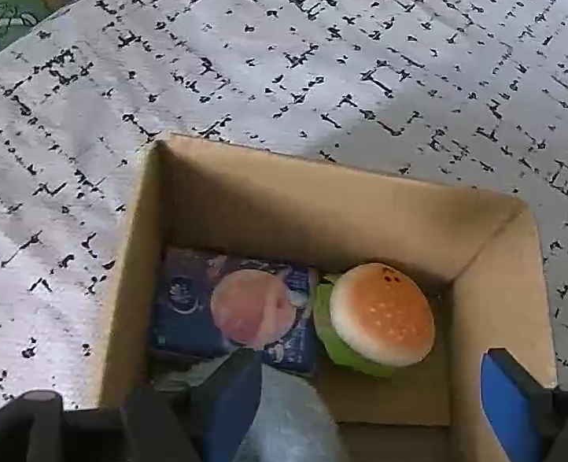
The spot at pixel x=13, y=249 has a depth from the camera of 10.6 inches.
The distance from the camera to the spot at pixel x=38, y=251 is 10.8 inches.
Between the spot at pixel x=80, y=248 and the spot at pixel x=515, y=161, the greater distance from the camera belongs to the spot at pixel x=515, y=161.
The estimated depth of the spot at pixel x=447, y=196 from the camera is 8.7 inches.
